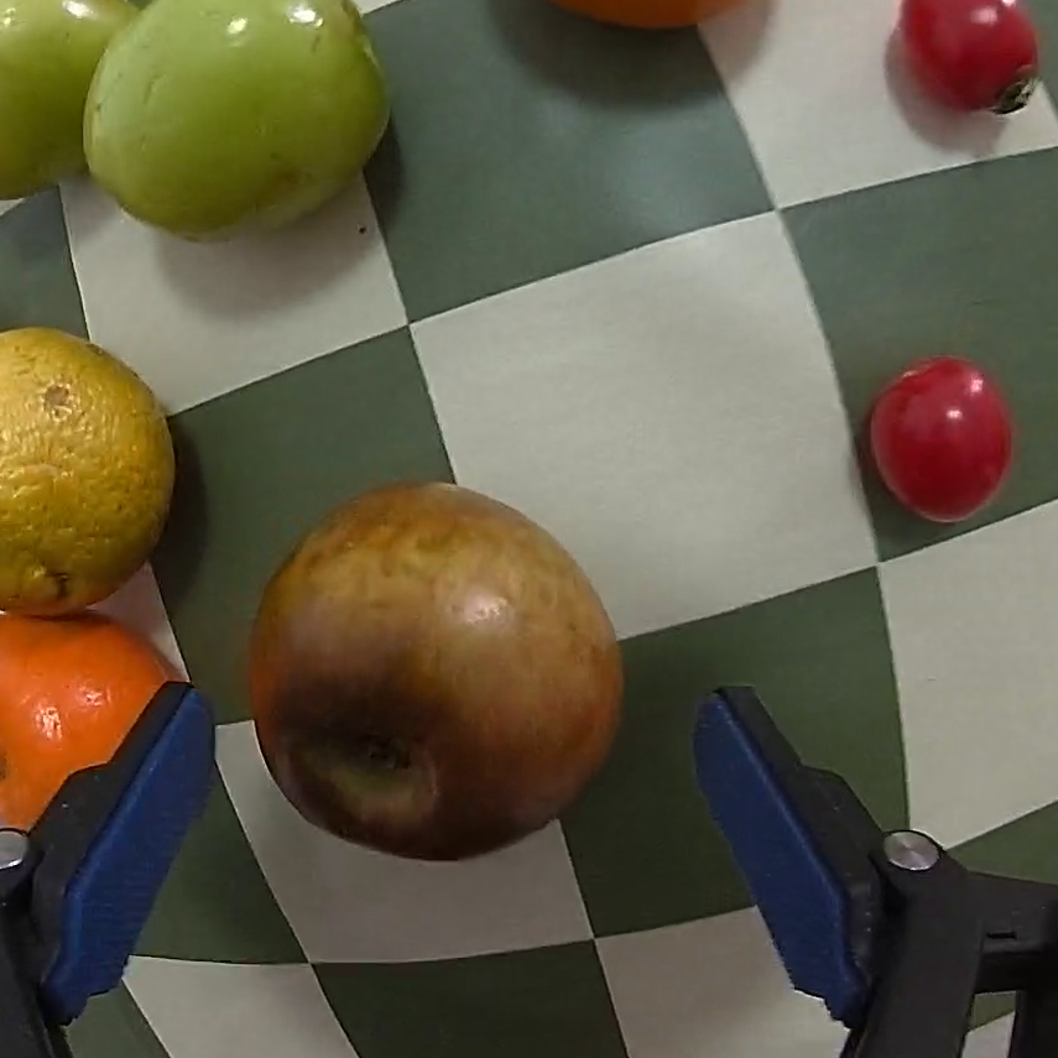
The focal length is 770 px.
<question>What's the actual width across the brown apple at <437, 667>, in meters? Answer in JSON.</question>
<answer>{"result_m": 0.058}</answer>
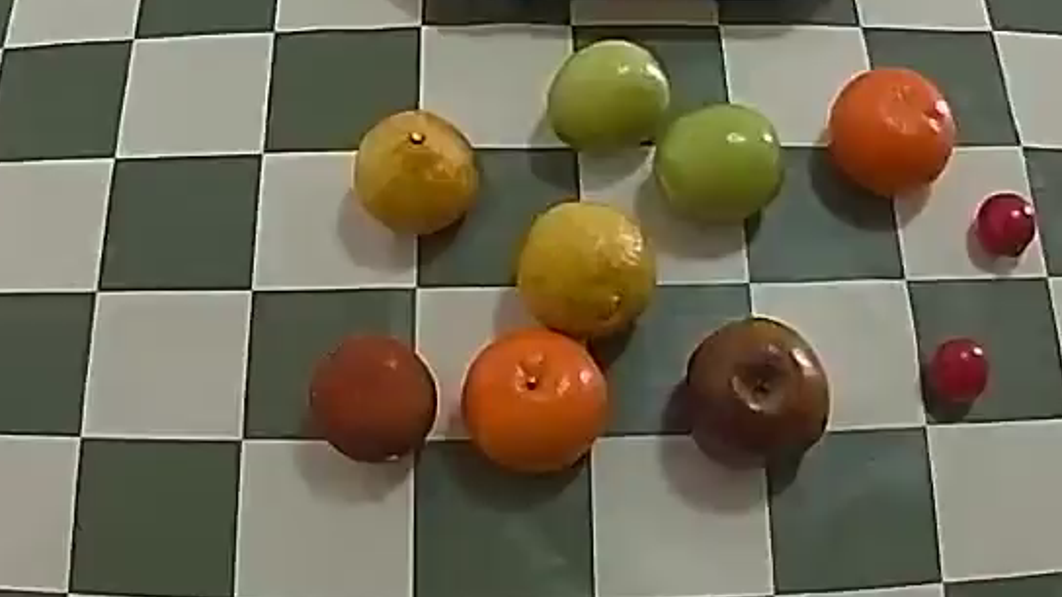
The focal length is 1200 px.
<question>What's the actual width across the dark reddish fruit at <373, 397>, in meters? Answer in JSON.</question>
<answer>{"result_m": 0.055}</answer>
